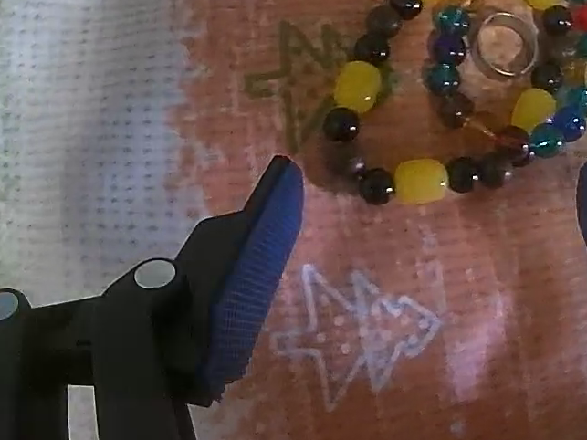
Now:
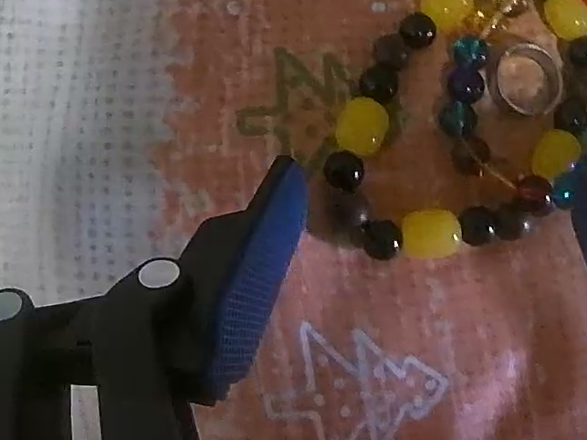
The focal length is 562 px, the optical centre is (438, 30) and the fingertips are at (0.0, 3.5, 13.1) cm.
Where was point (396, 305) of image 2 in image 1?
[391, 248]
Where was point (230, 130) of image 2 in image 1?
[240, 93]
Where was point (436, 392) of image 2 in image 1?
[429, 331]
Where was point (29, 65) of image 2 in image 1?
[55, 43]
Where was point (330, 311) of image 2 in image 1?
[331, 254]
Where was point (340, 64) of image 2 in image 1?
[338, 34]
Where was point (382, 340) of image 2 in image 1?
[379, 281]
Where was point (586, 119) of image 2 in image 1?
[560, 79]
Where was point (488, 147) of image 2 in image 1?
[472, 103]
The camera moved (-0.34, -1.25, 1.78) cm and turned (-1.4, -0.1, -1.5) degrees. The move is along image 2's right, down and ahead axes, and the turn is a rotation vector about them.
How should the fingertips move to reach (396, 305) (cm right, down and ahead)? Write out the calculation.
In image 1: (391, 248)
Lens distortion: too large to triangulate
Depth: about 12.1 cm
Right of the camera: about -1.0 cm
Down from the camera: about 6.5 cm
Offset = (right, down, depth) - fingertips = (-1.0, 6.5, 12.1) - (0.0, 3.5, 13.1) = (-1.0, 3.0, -1.0) cm
Between the fingers? no
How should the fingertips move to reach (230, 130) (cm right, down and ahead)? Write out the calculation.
In image 1: (240, 93)
Lens distortion: significant, but it mostly cancels in the depth
Without the rotation = (240, 93) rotated by (1.4, 0.1, 1.5) degrees = (240, 74)
Shift in y = 74 - 130 = -56 px
Pixels from centre = 74 - 30 = 44 px
Depth = (focal length * move down - pixels from centre * move ahead) / shift = (562 * (-1.25) - 44 * 1.78) / (-56) = (-702.5 - 78.32) / (-56) = -780.82 / (-56) = 13.9 cm
Right of the camera: about -5.5 cm
Down from the camera: about 2.6 cm
Offset = (right, down, depth) - fingertips = (-5.5, 2.6, 13.9) - (0.0, 3.5, 13.1) = (-5.5, -0.9, 0.8) cm
Between the fingers? no
